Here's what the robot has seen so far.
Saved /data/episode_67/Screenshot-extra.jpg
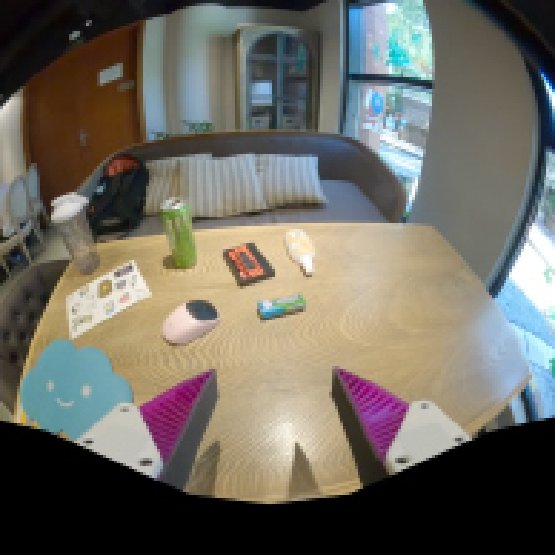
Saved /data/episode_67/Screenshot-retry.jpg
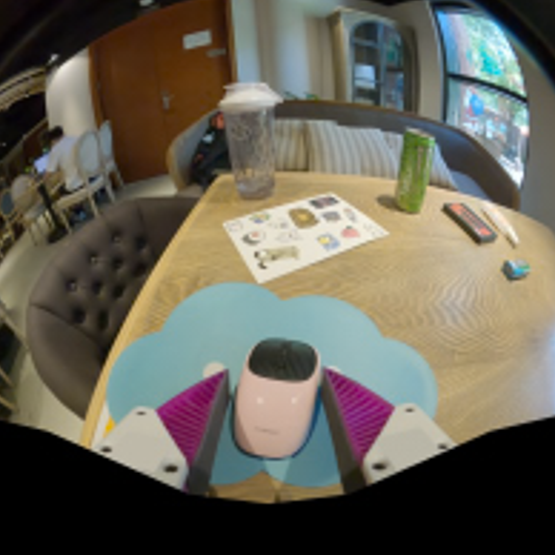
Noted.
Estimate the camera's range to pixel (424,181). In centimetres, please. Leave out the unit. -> 35.1
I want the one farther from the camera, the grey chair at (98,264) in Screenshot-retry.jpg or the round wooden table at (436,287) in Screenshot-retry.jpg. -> grey chair
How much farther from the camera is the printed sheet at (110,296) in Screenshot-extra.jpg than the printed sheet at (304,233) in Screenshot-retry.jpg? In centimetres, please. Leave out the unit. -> 10.2
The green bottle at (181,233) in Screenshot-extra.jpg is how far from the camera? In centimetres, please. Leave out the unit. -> 47.5
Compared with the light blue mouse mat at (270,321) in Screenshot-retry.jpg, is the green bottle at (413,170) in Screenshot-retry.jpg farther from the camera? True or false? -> True.
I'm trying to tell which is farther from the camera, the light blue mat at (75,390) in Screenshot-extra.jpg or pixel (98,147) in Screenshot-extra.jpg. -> pixel (98,147) in Screenshot-extra.jpg
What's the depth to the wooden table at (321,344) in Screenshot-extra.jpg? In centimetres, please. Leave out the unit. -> 40.4
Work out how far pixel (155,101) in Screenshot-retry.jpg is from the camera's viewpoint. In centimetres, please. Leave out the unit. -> 212.8
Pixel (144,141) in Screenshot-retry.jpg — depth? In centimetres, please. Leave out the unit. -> 244.7
